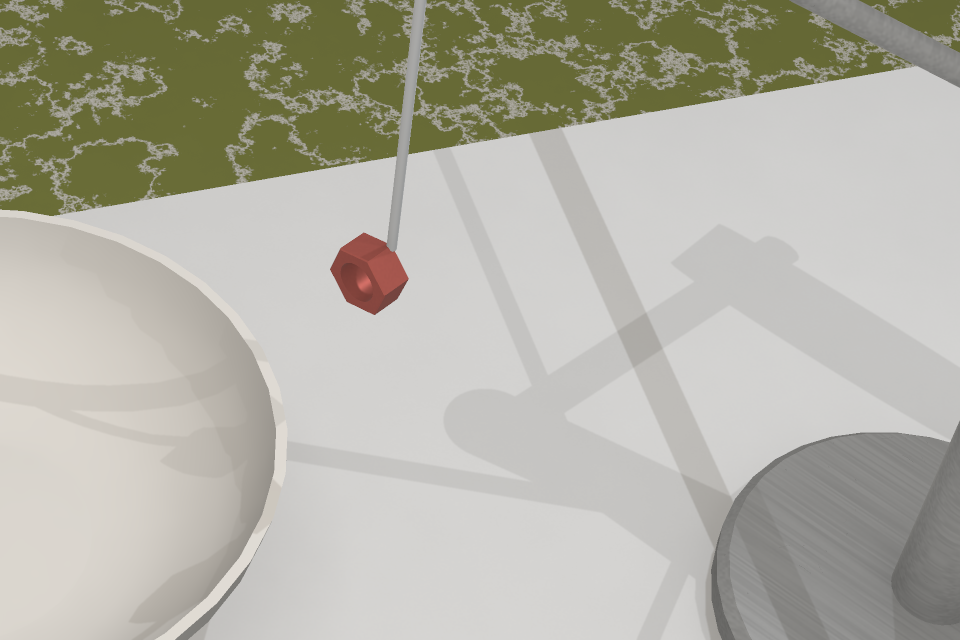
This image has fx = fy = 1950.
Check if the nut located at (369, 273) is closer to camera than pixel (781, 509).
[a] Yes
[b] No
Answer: [a] Yes
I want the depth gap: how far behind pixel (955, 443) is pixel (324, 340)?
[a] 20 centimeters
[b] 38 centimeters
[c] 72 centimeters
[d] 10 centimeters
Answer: [d] 10 centimeters
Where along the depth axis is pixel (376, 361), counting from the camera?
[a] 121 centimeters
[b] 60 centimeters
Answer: [b] 60 centimeters
